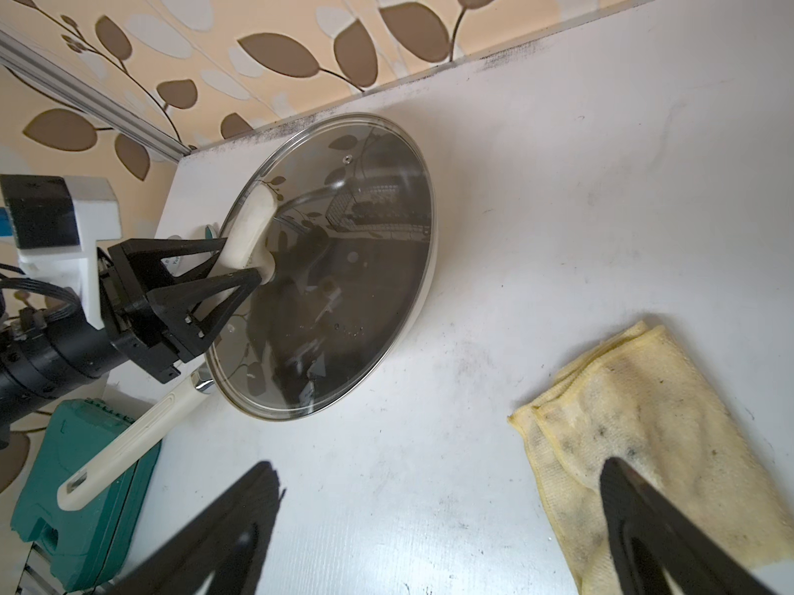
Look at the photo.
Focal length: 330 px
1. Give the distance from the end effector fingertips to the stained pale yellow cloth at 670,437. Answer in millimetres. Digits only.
233
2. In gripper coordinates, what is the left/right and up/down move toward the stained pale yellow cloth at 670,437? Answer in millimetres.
174 to the right, 108 down
